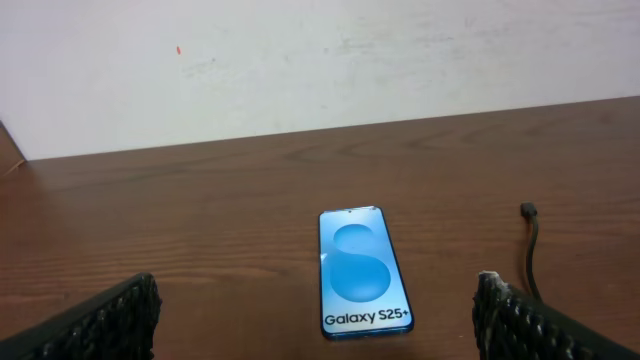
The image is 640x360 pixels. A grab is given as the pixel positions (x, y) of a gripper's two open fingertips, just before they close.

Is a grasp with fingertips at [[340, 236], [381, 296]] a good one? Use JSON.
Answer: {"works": false, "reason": "too_narrow"}

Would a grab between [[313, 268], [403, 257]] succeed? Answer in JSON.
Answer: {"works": true}

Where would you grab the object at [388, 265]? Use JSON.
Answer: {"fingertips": [[312, 267], [404, 259]]}

